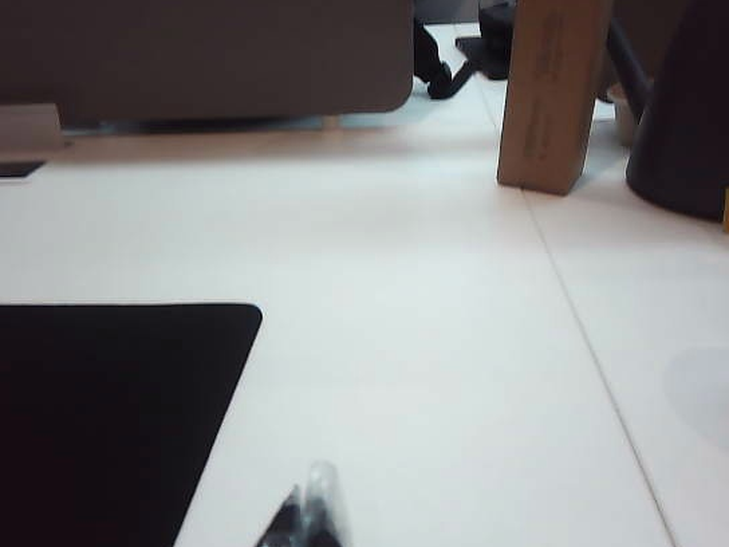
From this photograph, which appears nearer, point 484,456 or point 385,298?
point 484,456

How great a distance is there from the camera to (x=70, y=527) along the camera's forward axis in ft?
0.879

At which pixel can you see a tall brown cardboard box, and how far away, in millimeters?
(558, 74), 512 millimeters

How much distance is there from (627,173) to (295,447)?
1.406ft

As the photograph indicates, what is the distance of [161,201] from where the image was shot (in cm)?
58.4

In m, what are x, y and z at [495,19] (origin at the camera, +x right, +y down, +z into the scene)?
(0.202, -0.393, 0.947)

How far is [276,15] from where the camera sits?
0.676 m

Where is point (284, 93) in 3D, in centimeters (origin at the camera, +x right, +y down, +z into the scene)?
(-9.4, -21.4, 72.2)

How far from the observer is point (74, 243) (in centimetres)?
51.4

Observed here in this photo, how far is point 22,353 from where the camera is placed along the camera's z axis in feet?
1.247

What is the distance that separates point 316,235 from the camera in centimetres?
51.1

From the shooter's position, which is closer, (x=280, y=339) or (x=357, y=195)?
(x=280, y=339)

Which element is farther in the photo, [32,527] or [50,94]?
[50,94]

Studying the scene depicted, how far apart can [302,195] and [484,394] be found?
31.6 centimetres

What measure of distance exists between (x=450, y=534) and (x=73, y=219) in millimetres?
454

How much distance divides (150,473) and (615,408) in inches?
9.34

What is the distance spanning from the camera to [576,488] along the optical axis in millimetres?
277

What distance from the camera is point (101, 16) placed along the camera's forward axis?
26.95 inches
